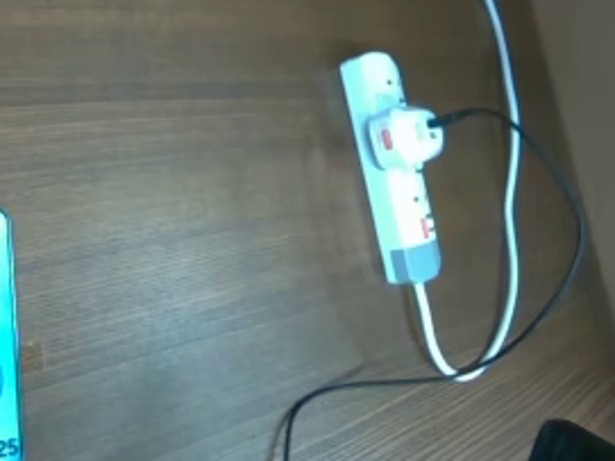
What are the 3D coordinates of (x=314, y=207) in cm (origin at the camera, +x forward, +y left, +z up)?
(60.7, -0.3, 1.9)

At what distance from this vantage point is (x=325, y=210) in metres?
0.618

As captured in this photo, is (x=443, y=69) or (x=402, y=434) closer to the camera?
(x=402, y=434)

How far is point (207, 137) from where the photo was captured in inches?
21.06

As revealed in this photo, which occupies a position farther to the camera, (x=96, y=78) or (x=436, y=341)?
(x=436, y=341)

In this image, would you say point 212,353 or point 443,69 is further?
point 443,69

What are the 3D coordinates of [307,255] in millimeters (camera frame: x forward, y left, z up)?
(594, 2, -19)

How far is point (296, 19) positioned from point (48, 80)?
0.254 meters

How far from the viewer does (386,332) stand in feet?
2.135

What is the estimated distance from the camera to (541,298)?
85.2 centimetres

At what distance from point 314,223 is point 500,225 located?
0.289 metres

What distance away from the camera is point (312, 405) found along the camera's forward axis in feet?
1.875

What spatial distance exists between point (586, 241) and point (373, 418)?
46.1 centimetres

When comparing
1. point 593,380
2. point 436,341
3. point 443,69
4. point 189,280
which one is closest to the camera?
point 189,280

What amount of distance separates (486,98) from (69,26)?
1.686 feet

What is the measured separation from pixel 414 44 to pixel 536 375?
366mm

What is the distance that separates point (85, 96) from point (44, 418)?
0.666 feet

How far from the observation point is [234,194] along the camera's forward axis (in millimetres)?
546

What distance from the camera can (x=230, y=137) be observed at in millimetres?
551

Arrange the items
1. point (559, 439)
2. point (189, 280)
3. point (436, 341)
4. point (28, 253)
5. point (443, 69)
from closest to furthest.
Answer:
point (559, 439), point (28, 253), point (189, 280), point (436, 341), point (443, 69)

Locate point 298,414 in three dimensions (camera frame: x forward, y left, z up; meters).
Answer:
(0.560, 0.009, -0.136)

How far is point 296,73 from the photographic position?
24.27 inches

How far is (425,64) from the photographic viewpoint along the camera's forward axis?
0.763m
